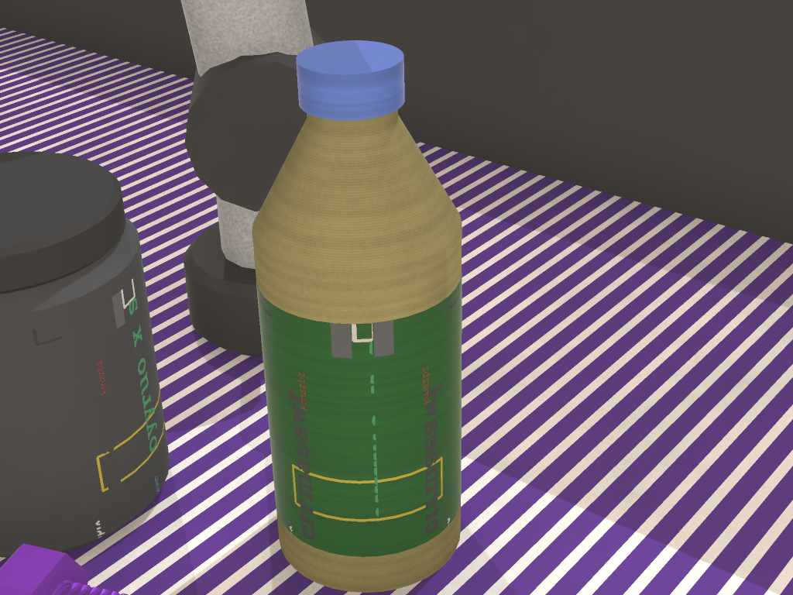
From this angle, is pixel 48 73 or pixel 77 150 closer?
pixel 77 150

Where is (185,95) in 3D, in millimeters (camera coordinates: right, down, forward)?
(-138, -132, 814)

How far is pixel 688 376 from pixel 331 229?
21.9cm

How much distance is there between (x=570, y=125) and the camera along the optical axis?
2.192 ft

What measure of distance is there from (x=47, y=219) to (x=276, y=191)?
76 millimetres

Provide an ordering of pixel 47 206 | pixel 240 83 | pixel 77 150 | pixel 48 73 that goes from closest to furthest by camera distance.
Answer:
1. pixel 47 206
2. pixel 240 83
3. pixel 77 150
4. pixel 48 73

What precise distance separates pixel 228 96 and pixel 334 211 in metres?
0.15

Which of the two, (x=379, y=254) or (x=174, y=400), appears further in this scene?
(x=174, y=400)

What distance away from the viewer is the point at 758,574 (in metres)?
0.40

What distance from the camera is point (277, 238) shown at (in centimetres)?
35.2

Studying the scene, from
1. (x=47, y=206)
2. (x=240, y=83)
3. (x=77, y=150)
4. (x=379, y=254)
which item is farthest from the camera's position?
(x=77, y=150)

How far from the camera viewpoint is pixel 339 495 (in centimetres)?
38.2

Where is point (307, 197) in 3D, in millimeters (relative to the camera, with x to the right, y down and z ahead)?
(-25, -28, 346)

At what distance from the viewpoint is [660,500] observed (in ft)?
1.44

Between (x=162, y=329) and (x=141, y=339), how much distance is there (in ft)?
0.46

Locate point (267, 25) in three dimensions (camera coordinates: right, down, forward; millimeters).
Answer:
(-49, -103, 472)

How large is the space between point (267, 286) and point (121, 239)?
67 millimetres

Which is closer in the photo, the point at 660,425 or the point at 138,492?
the point at 138,492

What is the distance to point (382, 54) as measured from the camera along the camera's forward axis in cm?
34.6

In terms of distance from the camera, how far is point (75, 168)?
0.41 metres

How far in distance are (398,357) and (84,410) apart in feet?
0.35

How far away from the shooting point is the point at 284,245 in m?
0.35

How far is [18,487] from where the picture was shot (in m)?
0.40
